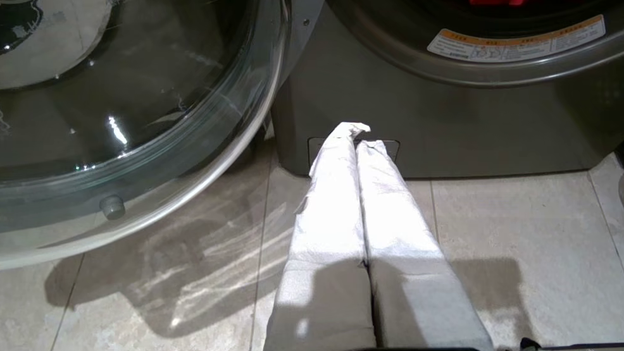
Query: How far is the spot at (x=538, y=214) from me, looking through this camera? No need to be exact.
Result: 82 centimetres
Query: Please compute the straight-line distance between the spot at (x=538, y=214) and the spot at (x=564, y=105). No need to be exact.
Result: 25 centimetres
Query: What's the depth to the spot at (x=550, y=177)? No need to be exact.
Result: 86 centimetres
